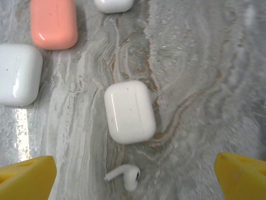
Say the depth of the lone white earbud at (x=125, y=175). Give it in centimeters. 15 centimetres
I need to point straight at the lone white earbud at (x=125, y=175). How much left/right, how much up/down? Give it in centimeters. left: 1 centimetre / down: 6 centimetres
